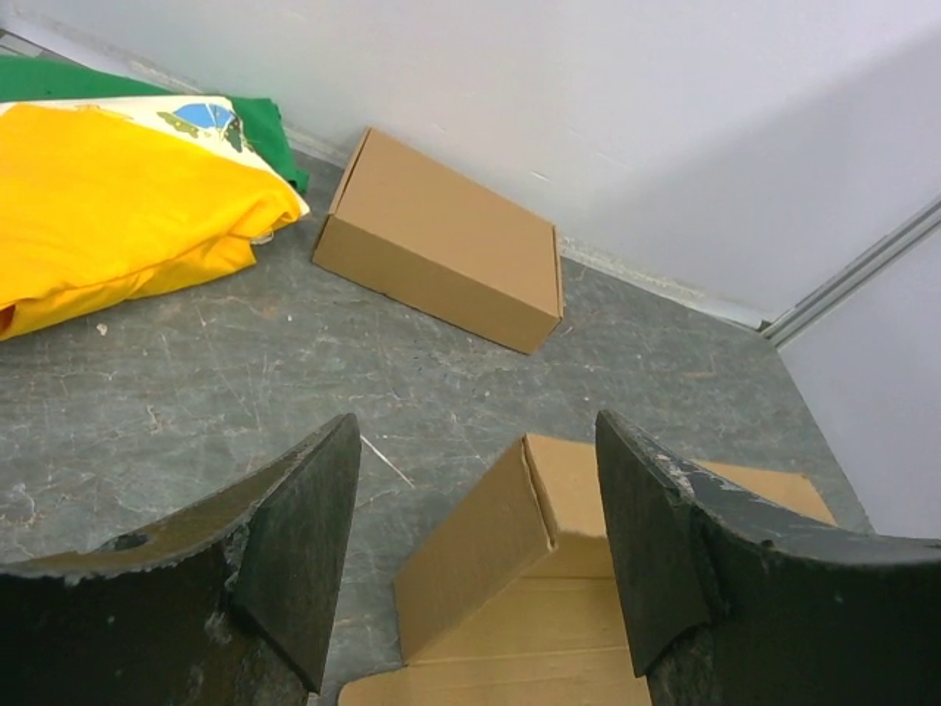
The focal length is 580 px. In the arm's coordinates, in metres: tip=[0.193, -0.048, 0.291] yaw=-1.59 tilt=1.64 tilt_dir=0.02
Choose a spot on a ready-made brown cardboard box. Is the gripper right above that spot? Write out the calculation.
Ready-made brown cardboard box: at (510, 621)
Going straight down, the gripper lands at: (234, 686)
Error right in the image ≈ 0.187 m
Error up in the image ≈ 0.065 m
Image right, in the arm's axes = (cos(yaw), sin(yaw)) = (cos(-1.59), sin(-1.59)) = (-0.019, -1.000)
Image up, in the arm's axes = (-sin(yaw), cos(yaw)) = (1.000, -0.019)
Move = error right * image right + error up * image up = 0.187 * (-0.019, -1.000) + 0.065 * (1.000, -0.019) = (0.061, -0.188) m
Target = tip + move = (0.193, -0.048) + (0.061, -0.188) = (0.254, -0.236) m
Distance to move = sqrt(0.061^2 + (-0.188)^2) = 0.198 m
Lined up (within 0.02 m)? 0.198 >= 0.02, so no
